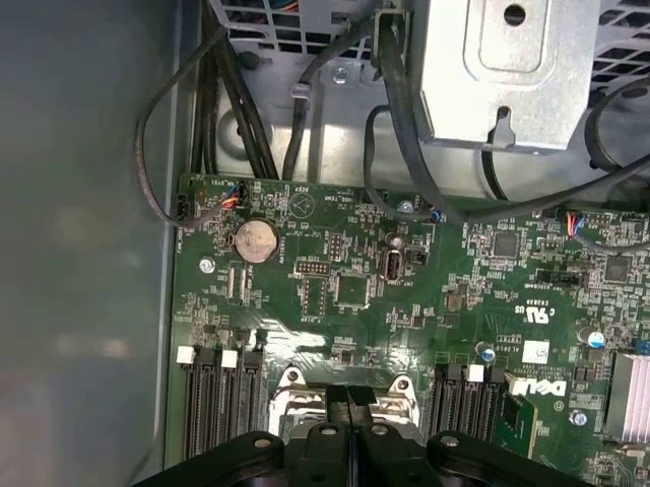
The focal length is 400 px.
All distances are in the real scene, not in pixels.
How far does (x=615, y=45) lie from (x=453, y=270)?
116mm

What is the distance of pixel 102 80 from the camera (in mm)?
127

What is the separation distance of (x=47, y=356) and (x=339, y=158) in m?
0.15

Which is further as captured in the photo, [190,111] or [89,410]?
[190,111]

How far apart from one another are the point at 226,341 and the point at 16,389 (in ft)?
0.35

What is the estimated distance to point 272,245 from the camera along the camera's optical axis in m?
0.19

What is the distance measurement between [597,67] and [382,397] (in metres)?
0.19

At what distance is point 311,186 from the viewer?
19.9 centimetres

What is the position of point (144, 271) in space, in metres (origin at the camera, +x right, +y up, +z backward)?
(-0.077, -0.010, -0.174)

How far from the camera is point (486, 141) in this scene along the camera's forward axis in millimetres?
116

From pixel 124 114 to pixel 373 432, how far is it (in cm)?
13.5

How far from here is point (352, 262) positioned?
0.20 metres

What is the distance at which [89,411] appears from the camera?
0.453 feet

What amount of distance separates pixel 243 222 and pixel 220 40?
88mm

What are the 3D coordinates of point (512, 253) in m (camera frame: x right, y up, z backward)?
(0.096, -0.002, -0.203)

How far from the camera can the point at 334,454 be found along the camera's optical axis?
9.8 centimetres

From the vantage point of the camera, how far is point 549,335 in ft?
0.68

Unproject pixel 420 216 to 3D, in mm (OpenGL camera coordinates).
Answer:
(49, 16, -201)

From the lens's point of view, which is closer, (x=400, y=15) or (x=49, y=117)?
(x=49, y=117)

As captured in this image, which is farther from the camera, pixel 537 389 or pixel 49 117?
pixel 537 389

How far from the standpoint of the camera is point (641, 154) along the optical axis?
213mm

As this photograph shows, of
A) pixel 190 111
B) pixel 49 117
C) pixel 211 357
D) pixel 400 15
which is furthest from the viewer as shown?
pixel 190 111

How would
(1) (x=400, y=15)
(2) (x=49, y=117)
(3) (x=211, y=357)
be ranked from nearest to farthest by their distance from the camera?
(2) (x=49, y=117) < (1) (x=400, y=15) < (3) (x=211, y=357)
